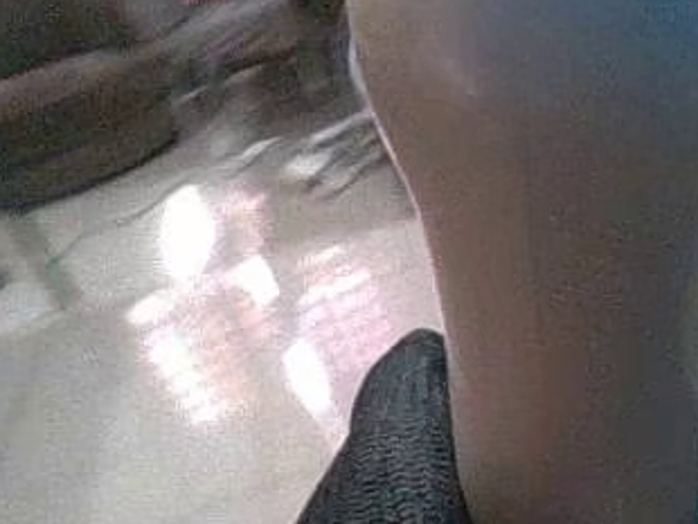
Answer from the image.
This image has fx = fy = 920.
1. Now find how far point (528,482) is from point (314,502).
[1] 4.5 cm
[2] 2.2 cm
[2] 2.2 cm
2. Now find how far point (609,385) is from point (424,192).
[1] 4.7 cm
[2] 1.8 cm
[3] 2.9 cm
[2] 1.8 cm
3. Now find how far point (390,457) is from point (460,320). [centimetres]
1.2 cm
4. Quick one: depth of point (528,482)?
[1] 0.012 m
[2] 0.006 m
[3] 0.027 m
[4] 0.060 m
[4] 0.060 m
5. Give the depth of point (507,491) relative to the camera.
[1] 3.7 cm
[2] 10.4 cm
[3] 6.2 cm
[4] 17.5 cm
[3] 6.2 cm
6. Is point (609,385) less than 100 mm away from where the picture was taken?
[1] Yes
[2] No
[1] Yes
